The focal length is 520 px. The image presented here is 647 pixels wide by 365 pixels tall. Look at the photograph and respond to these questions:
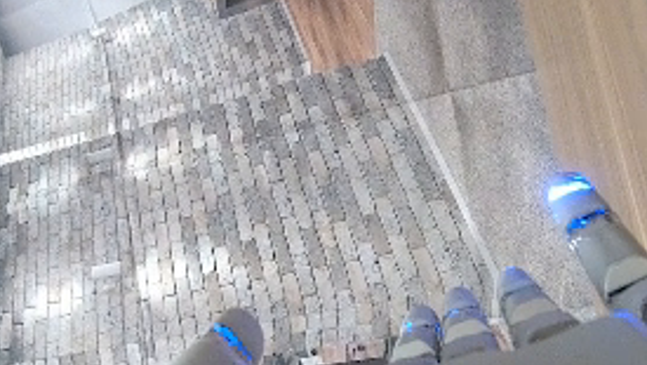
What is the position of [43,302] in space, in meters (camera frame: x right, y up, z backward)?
(-0.362, -0.144, -0.671)

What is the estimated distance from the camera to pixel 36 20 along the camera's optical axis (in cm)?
70.7

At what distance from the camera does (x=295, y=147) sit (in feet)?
1.96

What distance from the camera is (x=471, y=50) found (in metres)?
0.55

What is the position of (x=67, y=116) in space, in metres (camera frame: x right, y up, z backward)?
(-0.332, 0.076, -0.687)

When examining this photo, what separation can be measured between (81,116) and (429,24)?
0.45 meters

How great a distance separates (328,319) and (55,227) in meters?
0.38

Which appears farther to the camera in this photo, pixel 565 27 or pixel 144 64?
pixel 144 64

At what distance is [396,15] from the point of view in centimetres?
57.9

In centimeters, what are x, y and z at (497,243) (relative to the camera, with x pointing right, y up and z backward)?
(18.0, -5.9, -53.2)

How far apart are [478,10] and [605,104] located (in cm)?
25.3

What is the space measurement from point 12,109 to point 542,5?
65.7cm

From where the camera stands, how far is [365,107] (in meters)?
0.58

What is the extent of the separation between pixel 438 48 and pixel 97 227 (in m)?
0.46

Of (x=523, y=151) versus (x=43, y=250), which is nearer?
(x=523, y=151)

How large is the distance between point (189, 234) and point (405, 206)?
0.26m

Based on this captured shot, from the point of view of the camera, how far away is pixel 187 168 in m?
0.63

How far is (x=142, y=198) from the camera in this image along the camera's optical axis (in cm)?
64.5

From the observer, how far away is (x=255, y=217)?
23.83 inches

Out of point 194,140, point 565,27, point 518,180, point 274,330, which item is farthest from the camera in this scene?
point 194,140

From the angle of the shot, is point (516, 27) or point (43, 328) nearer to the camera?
point (516, 27)

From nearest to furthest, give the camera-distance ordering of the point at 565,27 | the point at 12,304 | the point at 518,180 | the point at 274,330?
the point at 565,27 → the point at 518,180 → the point at 274,330 → the point at 12,304

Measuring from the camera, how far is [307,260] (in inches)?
23.13
